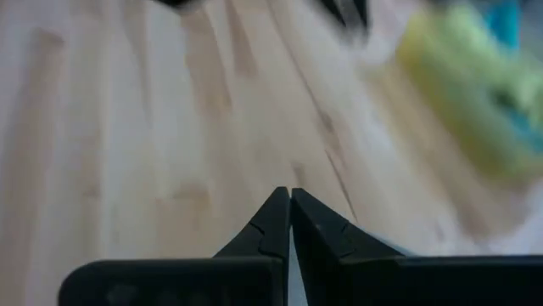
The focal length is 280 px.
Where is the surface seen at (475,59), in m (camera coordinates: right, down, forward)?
(0.258, -0.115, 0.342)

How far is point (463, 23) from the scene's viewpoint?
0.369m

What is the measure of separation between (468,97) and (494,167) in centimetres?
8.6

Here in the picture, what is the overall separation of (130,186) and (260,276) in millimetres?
244

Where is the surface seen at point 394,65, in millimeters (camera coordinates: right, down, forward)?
(189, -130, 415)

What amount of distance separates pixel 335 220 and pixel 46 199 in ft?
0.832

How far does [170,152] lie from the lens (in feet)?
0.885

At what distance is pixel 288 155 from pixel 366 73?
0.190 m

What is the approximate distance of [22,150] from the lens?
245 millimetres

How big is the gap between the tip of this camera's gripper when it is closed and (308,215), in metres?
0.029

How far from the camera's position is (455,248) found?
0.269 metres

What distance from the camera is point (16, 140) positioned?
0.815 ft

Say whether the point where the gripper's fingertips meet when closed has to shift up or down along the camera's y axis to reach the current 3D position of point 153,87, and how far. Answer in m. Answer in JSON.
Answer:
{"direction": "up", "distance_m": 0.091}

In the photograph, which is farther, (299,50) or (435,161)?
(299,50)

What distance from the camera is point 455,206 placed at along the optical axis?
0.296 m

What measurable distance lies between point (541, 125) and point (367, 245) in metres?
0.354

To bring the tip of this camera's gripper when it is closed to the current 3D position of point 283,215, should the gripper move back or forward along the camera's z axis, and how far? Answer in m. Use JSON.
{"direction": "back", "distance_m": 0.029}

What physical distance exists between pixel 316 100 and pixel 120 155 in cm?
22.6

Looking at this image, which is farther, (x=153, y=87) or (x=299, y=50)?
(x=299, y=50)

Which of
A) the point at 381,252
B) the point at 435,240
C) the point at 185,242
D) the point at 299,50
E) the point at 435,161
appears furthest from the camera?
the point at 299,50

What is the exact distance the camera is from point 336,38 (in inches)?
16.62

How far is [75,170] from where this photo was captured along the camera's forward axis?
0.799 ft

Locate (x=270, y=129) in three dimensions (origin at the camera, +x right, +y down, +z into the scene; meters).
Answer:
(0.000, -0.024, 0.307)

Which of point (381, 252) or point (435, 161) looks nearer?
point (381, 252)

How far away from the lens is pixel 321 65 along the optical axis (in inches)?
15.01

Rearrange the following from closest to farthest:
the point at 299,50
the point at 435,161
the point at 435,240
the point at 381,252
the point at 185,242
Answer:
the point at 381,252 → the point at 185,242 → the point at 435,240 → the point at 435,161 → the point at 299,50

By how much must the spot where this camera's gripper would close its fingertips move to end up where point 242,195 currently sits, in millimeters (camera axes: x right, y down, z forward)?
(-37, 22, 150)
